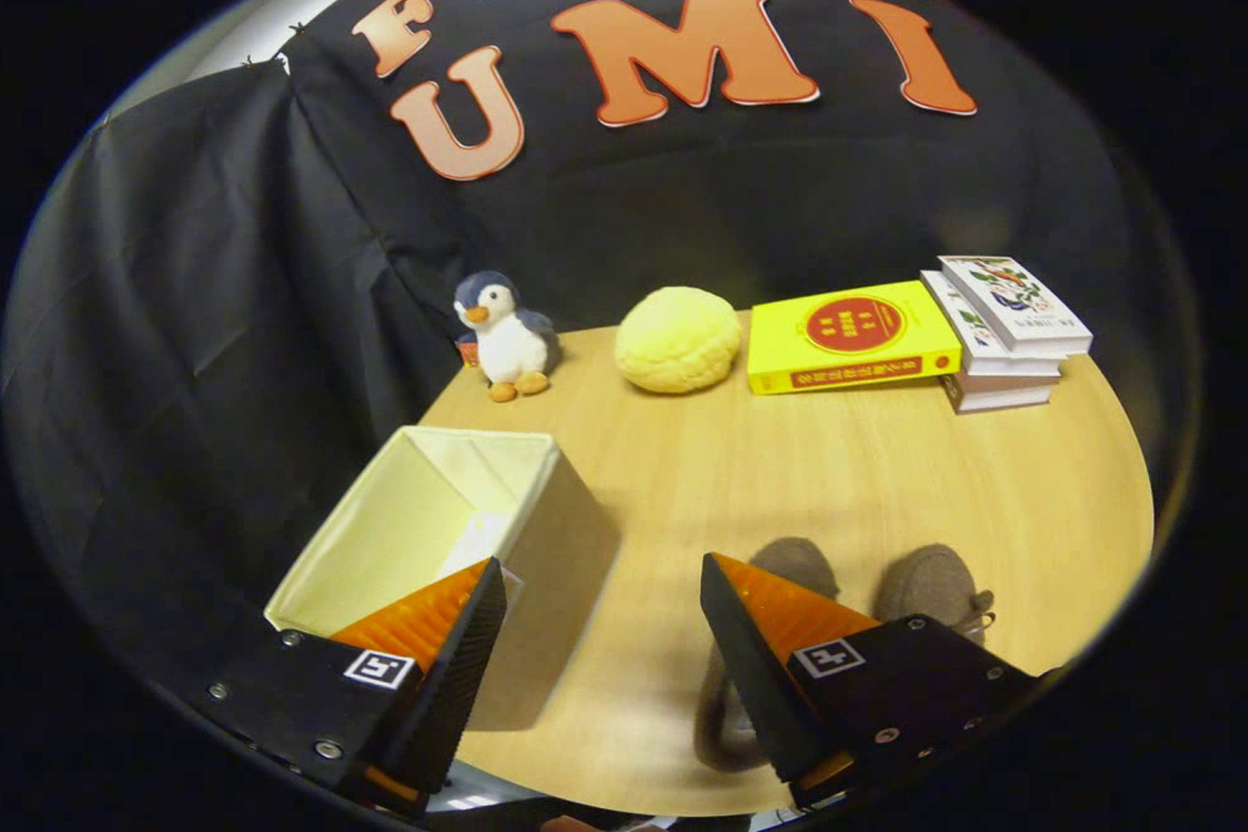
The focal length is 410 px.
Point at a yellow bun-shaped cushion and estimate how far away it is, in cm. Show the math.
Position in the image: (678, 339)
Endpoints: (615, 340), (740, 340)
Span in pixels = 740 - 615 = 125 px
Physical span ≈ 15.6 cm
Distance from the camera = focal length * physical span / span in pixels = 410 * 15.6 / 125 = 51.2 cm
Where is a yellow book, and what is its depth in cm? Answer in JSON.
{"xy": [863, 336], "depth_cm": 41.9}
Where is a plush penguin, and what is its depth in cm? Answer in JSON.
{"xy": [516, 339], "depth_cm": 61.7}
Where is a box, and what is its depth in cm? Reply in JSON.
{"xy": [466, 496], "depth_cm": 44.4}
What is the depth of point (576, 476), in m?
0.30
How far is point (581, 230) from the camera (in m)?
0.72
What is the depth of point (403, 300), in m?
0.91
